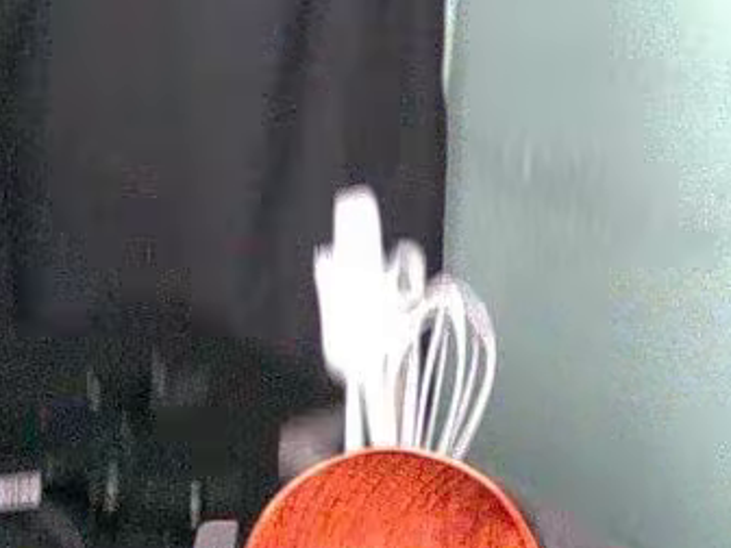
### In this image, is the spot at pixel column 72, row 281 over 170 centimeters away from the camera?
Nope.

### is the spot at pixel column 209, row 59 behind the spot at pixel column 549, row 455 depth-wise
Nope.

### Checking: how far is the spot at pixel column 658, row 48 from my camera right now (centimeters)? No need to be exact. Number only.
79

### Camera distance of the spot at pixel column 690, row 288 (centimeters)? No need to be exact. Number only.
82

### If I'm looking through this camera, how far away is the spot at pixel column 347, row 55 (centimeters)? No need to be exact. Number only.
90

### i need the depth for the spot at pixel column 621, row 527
Give it in centimeters. No need to be exact. Number only.
94

### How far do you reckon the spot at pixel column 658, row 48 is from the spot at pixel column 690, row 288 (centimeters)? No need to be exact. Number only.
23

### What is the Euclidean distance between the spot at pixel column 72, row 281 and the spot at pixel column 549, row 455 (centimeters)? No need to be exact. Number only.
56

